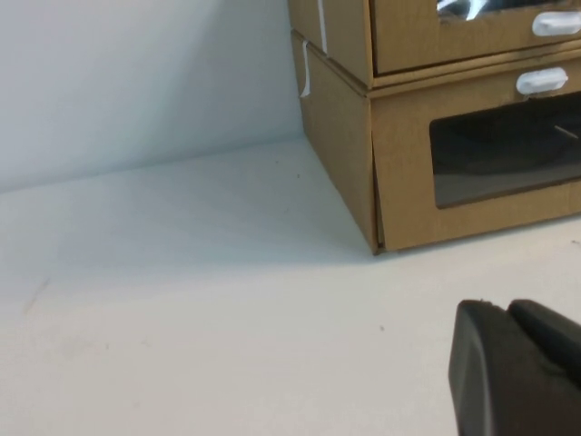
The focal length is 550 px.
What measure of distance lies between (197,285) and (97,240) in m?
0.154

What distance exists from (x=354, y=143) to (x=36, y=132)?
1.475ft

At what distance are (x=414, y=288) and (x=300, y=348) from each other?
0.104 m

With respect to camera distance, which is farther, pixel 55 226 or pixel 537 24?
pixel 55 226

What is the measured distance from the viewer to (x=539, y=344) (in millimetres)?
96

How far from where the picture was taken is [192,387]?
354 millimetres

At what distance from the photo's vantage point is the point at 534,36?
15.37 inches

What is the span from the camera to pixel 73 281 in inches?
19.30

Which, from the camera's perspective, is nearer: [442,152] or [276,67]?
[442,152]

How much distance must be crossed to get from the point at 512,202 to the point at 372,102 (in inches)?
6.17

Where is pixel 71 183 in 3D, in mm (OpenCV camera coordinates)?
(-274, -54, 712)

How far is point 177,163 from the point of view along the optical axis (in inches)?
28.44

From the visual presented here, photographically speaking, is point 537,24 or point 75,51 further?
point 75,51

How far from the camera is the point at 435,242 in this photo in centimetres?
47.1

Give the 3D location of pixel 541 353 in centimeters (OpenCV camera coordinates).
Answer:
(4.3, 2.2, 9.3)

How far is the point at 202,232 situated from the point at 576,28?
35.4 centimetres

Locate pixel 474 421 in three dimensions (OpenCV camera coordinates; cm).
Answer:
(3.4, 3.6, 10.1)

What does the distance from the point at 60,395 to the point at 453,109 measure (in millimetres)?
338

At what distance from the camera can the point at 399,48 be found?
0.379 meters

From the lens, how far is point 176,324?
16.35 inches

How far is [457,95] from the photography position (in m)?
0.404
